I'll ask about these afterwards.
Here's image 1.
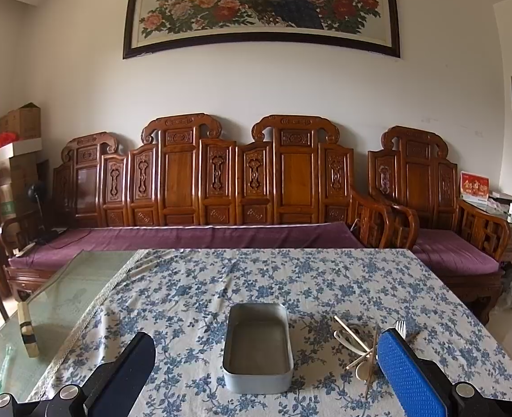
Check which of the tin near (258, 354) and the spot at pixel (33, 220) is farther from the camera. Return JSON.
{"result": "spot at pixel (33, 220)"}
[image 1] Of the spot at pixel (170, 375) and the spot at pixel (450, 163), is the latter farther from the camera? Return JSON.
{"result": true}
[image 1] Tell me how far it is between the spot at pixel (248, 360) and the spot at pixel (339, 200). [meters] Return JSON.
{"result_m": 1.28}
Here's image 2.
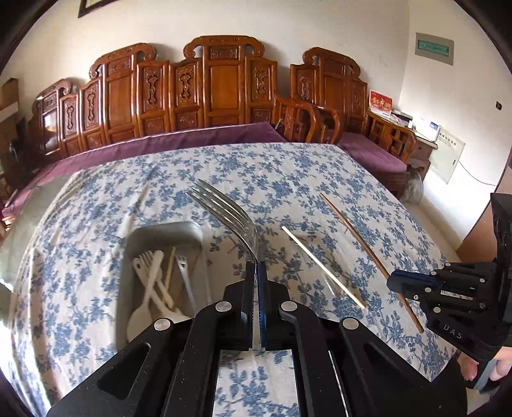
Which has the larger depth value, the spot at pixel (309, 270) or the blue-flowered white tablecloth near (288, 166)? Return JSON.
{"result": "blue-flowered white tablecloth near (288, 166)"}
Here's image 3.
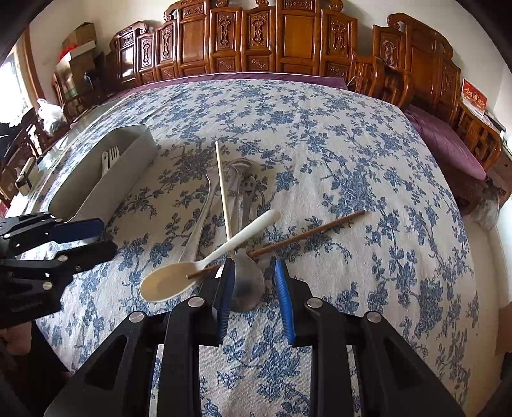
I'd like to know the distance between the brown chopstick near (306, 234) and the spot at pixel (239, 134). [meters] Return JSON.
{"result_m": 0.21}
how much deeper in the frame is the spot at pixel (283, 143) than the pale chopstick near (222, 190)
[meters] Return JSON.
{"result_m": 0.07}
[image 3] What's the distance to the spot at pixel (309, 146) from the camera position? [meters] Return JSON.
{"result_m": 0.29}
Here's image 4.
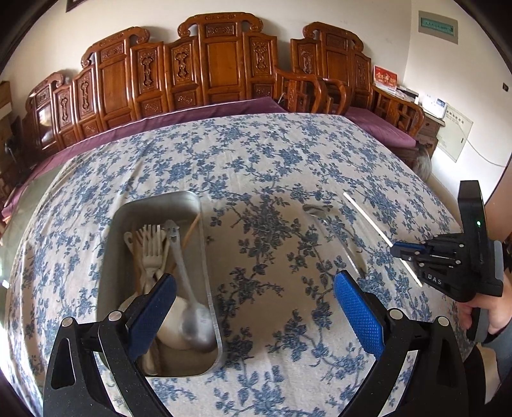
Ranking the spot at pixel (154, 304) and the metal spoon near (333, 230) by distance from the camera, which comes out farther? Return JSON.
{"result": "metal spoon near (333, 230)"}
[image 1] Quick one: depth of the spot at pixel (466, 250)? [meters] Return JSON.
{"result_m": 1.17}
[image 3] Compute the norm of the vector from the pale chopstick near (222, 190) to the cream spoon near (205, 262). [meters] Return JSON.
{"result_m": 0.09}
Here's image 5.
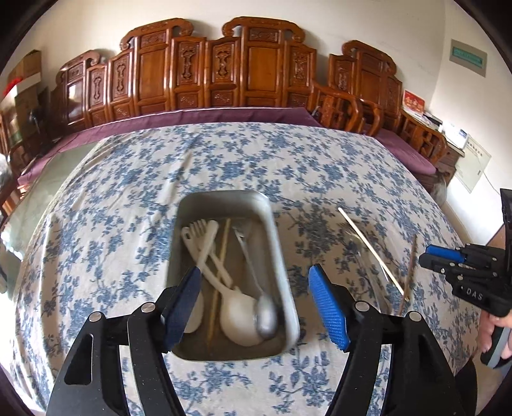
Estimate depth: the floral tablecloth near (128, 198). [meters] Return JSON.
{"result_m": 0.32}
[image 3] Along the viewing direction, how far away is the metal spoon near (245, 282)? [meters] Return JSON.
{"result_m": 0.16}
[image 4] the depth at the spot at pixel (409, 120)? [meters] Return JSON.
{"result_m": 0.89}
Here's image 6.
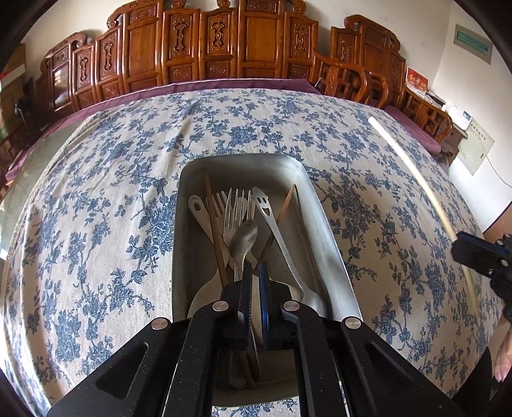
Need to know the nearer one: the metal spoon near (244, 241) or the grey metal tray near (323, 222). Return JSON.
{"result": "grey metal tray"}
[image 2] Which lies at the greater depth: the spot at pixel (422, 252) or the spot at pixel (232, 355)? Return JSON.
{"result": "spot at pixel (422, 252)"}
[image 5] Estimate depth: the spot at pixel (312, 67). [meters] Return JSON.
{"result_m": 0.96}
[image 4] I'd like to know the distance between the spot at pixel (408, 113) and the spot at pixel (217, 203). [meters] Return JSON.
{"result_m": 1.41}
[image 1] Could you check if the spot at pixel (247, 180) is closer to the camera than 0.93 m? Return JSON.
{"result": false}
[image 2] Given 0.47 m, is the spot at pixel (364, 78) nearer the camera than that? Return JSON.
{"result": false}
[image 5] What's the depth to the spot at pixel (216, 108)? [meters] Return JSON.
{"result_m": 1.03}
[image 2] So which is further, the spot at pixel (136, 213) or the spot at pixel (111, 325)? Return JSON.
{"result": "spot at pixel (136, 213)"}
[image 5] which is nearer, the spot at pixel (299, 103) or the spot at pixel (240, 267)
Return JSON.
{"result": "spot at pixel (240, 267)"}
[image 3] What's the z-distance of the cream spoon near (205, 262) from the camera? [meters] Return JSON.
{"result_m": 0.18}
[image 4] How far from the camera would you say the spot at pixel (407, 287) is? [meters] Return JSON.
{"result_m": 0.20}
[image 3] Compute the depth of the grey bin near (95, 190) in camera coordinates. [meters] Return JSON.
{"result_m": 0.19}
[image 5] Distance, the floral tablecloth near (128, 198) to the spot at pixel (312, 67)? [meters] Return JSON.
{"result_m": 1.29}
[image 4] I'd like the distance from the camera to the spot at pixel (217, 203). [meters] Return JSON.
{"result_m": 0.30}
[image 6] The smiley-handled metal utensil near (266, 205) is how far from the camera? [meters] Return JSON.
{"result_m": 0.19}
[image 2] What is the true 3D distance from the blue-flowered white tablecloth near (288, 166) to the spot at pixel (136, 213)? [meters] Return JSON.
{"result_m": 0.42}
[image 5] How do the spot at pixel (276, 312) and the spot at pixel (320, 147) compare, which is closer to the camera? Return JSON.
{"result": "spot at pixel (276, 312)"}
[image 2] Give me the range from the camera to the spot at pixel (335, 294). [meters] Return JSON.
{"result_m": 0.27}
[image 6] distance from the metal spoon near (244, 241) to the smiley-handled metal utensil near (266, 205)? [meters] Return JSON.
{"result_m": 0.04}
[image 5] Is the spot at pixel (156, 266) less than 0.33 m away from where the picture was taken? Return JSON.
{"result": true}
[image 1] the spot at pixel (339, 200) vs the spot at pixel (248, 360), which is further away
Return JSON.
{"result": "spot at pixel (339, 200)"}
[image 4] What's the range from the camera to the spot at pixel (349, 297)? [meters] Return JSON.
{"result_m": 0.09}
